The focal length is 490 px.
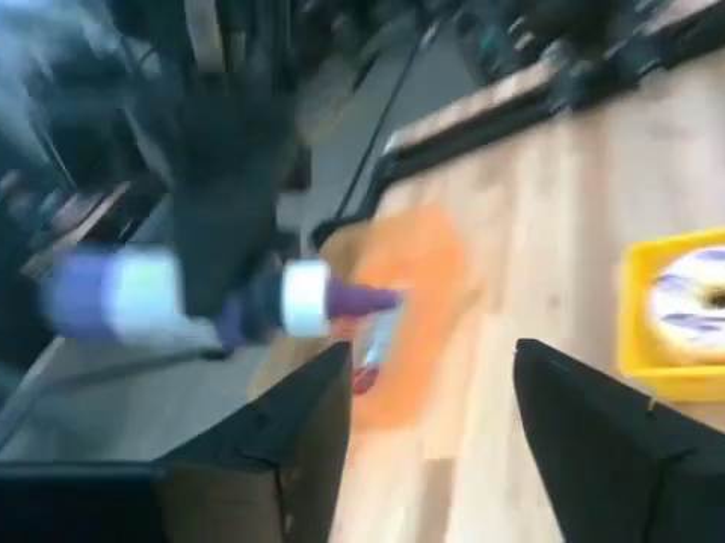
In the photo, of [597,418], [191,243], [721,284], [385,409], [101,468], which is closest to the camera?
[101,468]

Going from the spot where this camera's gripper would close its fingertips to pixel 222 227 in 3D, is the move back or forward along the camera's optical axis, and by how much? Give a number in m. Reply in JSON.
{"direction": "forward", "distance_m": 0.082}

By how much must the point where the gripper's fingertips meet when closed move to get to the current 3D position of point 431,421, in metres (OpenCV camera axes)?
(0.048, 0.122, 0.350)

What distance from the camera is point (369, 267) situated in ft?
2.18

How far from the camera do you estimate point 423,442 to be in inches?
17.52

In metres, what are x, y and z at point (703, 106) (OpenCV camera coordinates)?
(0.381, -0.185, 0.520)

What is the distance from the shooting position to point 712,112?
1.659 ft

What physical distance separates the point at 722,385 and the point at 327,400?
0.29 meters

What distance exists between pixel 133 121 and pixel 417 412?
1.185 feet

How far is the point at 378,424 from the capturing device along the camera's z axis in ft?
1.45

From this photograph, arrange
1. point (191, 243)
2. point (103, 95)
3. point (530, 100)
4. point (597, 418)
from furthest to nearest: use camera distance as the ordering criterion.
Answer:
point (530, 100) → point (103, 95) → point (191, 243) → point (597, 418)

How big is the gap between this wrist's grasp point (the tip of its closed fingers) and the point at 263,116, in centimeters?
14.4

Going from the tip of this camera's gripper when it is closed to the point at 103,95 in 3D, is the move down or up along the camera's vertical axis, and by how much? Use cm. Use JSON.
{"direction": "up", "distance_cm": 9.9}

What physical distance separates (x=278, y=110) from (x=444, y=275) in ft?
1.33

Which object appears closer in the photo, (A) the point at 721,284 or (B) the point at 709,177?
(A) the point at 721,284

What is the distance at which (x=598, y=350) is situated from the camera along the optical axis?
15.61 inches

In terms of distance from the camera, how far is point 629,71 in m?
0.61

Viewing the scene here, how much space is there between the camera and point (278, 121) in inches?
8.27

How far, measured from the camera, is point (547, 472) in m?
0.09

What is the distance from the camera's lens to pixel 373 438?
48.6cm

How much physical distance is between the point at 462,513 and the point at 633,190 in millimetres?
368

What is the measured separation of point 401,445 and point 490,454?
0.10 meters

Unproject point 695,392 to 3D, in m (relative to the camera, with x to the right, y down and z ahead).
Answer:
(0.207, 0.076, 0.288)

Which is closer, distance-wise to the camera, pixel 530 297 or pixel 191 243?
pixel 191 243

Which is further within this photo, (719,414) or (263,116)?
(719,414)

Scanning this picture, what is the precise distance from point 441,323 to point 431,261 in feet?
0.37

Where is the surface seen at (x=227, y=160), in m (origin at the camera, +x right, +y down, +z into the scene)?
(-0.055, -0.045, 0.205)
